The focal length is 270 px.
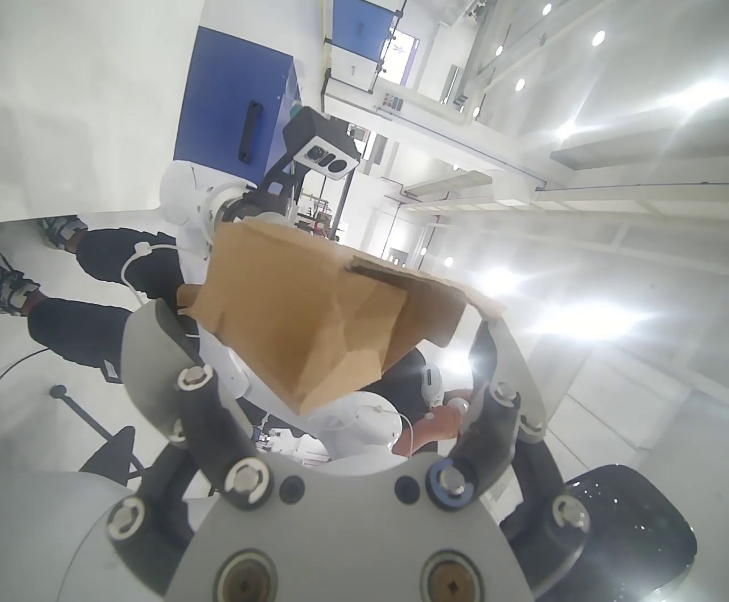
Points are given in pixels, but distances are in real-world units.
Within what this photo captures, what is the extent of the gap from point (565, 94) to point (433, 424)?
6.509 metres

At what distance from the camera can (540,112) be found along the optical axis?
4.952 m

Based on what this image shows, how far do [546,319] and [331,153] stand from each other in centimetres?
680.3

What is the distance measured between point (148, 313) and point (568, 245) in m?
7.110

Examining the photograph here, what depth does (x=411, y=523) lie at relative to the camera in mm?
53

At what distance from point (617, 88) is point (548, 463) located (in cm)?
648.2

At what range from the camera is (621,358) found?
4.523 metres

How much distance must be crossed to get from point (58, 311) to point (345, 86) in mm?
6721

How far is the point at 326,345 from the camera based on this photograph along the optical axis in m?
0.120

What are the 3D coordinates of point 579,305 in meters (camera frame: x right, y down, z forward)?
(4.503, 0.103, 5.257)

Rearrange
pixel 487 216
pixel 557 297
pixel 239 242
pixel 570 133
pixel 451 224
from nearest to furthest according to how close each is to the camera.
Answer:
1. pixel 239 242
2. pixel 570 133
3. pixel 557 297
4. pixel 487 216
5. pixel 451 224

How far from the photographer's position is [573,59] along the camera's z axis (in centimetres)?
415.8

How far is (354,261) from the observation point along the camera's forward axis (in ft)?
0.378

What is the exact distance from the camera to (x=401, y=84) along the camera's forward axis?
19.366 feet

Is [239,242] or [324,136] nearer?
[239,242]

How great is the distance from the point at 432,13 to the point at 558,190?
13.967 ft

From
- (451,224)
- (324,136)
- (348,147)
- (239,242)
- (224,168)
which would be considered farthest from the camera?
(451,224)

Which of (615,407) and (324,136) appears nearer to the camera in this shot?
(324,136)

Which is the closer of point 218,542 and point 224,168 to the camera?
point 218,542

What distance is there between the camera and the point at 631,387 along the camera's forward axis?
419.9 cm

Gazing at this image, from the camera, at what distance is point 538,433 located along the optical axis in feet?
0.243

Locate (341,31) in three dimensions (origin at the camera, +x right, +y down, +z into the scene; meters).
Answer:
(-0.205, -4.390, 4.190)

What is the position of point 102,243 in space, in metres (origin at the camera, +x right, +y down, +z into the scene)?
(-0.844, -0.191, 0.871)
